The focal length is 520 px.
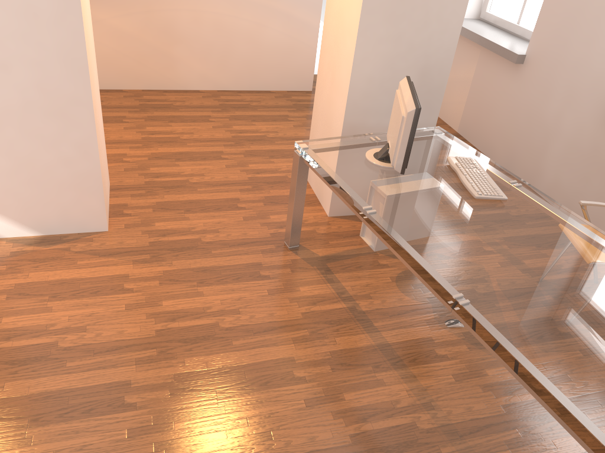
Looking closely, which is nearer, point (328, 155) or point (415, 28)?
point (328, 155)

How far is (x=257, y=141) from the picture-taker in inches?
190

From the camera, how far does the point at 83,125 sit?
9.86ft

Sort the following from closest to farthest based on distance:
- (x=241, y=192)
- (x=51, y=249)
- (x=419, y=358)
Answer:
(x=419, y=358), (x=51, y=249), (x=241, y=192)

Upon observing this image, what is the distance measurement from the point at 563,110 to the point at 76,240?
147 inches

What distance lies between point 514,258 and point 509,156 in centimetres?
274

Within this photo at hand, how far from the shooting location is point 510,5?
5.63m

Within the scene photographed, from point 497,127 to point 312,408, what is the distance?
3521mm

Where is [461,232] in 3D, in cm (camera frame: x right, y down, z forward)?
(75, 3, 246)

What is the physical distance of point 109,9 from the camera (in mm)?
5080

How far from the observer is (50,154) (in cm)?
305

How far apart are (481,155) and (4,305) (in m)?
2.86

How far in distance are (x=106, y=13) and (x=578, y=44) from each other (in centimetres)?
421

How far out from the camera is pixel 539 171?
14.5 feet

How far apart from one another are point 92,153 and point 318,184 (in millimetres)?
1654

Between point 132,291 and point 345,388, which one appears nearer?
point 345,388

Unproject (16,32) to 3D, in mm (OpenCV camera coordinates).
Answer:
(-1446, -986, 2653)

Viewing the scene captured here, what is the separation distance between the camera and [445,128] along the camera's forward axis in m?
5.58

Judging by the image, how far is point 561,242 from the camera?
2485 mm

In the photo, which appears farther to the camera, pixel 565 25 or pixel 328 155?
pixel 565 25

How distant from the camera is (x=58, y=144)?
303 cm

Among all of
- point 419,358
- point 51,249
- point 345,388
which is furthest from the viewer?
point 51,249

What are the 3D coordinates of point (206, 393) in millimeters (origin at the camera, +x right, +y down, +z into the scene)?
(-450, 784, 2454)
